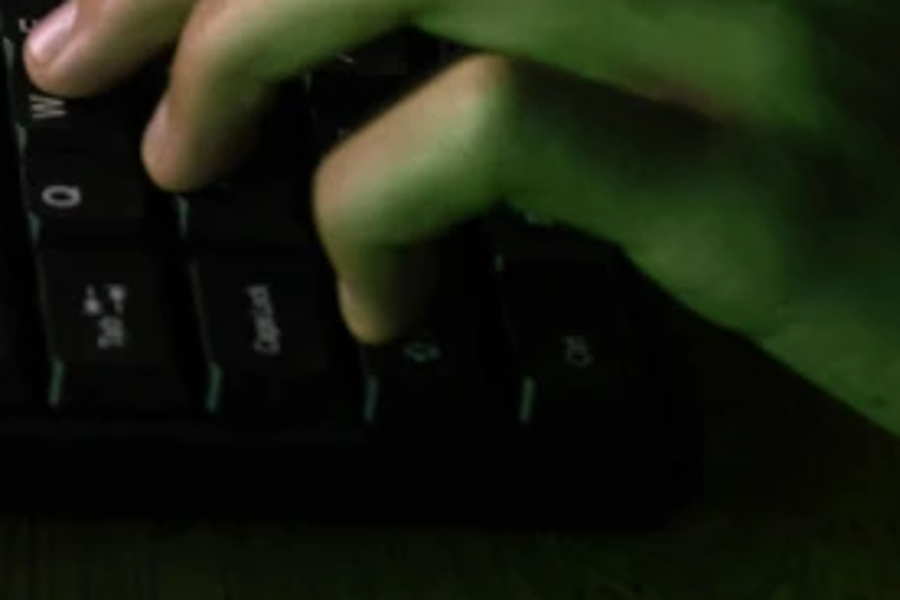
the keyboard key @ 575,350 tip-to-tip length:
2.3 centimetres
